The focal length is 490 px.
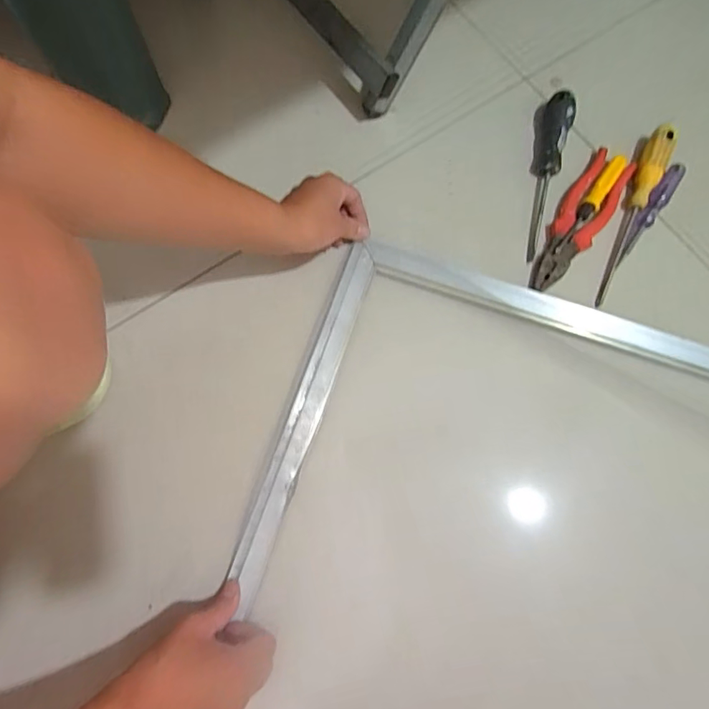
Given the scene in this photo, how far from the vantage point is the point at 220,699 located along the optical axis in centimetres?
34.9

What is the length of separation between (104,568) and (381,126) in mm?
538

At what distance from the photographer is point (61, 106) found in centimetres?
26.8

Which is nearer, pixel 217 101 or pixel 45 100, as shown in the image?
pixel 45 100

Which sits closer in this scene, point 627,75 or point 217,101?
point 627,75

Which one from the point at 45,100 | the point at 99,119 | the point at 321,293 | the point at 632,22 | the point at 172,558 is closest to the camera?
the point at 45,100

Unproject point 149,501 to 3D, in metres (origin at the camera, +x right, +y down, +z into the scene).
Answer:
(-0.191, 0.137, 0.455)

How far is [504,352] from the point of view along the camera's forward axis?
495 mm

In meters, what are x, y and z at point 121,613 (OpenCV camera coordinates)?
(-0.203, 0.226, 0.425)

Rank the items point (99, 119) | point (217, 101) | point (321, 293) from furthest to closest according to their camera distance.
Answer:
1. point (217, 101)
2. point (321, 293)
3. point (99, 119)

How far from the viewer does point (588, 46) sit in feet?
2.009

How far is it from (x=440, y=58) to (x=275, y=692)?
692 millimetres

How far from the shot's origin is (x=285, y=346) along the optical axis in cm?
48.8

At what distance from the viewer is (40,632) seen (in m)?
0.418

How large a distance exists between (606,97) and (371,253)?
413 millimetres

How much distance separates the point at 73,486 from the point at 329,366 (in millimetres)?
261

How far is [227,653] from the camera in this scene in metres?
0.367

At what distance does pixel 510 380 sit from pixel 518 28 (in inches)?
17.72

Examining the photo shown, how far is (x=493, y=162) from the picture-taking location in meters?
0.558

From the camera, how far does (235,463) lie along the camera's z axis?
46.4 centimetres

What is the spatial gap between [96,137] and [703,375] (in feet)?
1.851

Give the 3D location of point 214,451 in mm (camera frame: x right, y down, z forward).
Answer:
(-134, 93, 468)

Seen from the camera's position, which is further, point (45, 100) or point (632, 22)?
point (632, 22)
